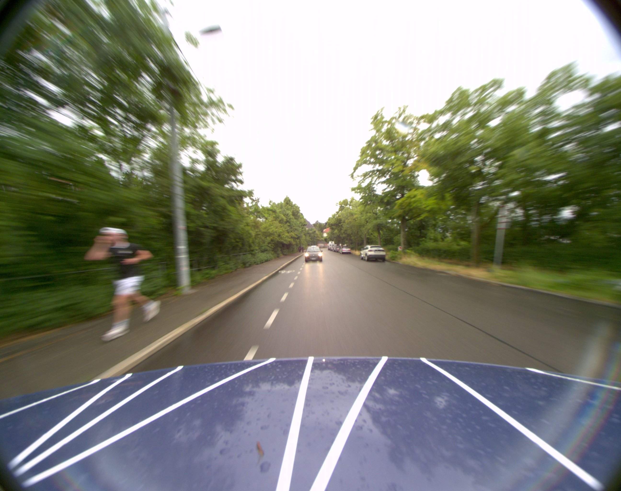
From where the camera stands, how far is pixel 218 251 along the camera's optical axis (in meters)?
12.2

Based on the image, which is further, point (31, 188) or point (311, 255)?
point (311, 255)

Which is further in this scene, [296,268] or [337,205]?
[337,205]

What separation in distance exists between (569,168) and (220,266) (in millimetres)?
14977

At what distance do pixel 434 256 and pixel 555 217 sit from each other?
422 inches

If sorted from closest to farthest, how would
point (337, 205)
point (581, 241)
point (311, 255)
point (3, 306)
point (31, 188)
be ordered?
point (31, 188) < point (3, 306) < point (581, 241) < point (311, 255) < point (337, 205)

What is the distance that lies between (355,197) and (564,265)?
127 ft

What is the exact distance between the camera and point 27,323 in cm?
369

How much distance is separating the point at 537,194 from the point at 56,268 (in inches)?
546

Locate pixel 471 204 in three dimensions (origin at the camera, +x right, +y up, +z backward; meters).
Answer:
(8.26, 2.24, -11.25)

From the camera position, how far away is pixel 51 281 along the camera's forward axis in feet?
14.0

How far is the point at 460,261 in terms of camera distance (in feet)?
55.5

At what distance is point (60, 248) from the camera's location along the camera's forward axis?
444 cm

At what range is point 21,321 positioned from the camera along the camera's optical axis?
12.1 ft

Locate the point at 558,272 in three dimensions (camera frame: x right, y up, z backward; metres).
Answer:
(11.22, -1.10, -9.91)

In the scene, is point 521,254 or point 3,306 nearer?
point 3,306

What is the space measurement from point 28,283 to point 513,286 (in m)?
13.0

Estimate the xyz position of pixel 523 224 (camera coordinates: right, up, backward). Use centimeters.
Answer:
(1198, 131, -1233)

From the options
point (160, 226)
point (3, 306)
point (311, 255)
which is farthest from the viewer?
point (311, 255)

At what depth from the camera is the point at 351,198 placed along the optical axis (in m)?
48.0

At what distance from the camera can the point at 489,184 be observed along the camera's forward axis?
10.1 m

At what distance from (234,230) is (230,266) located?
409 cm

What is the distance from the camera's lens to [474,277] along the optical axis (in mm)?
9371
